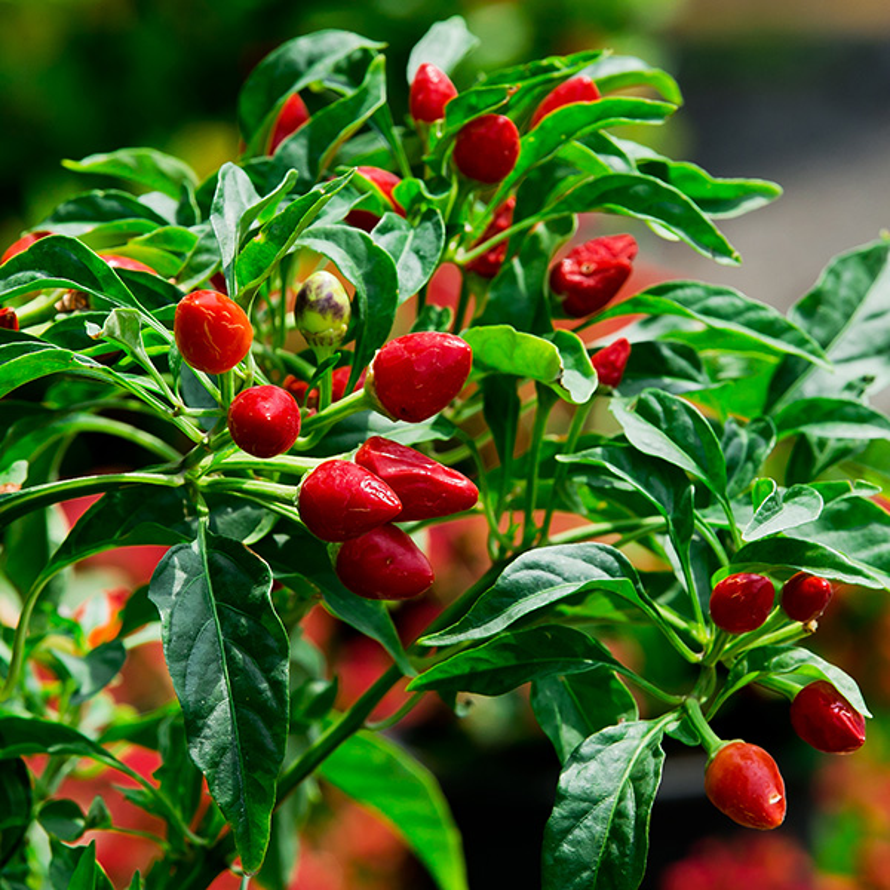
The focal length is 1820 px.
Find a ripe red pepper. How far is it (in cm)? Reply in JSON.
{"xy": [417, 479], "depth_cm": 32.9}
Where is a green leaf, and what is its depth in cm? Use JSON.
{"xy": [229, 675], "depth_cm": 31.7}
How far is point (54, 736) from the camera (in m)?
0.381
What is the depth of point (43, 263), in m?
0.333
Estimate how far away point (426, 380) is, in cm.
32.6
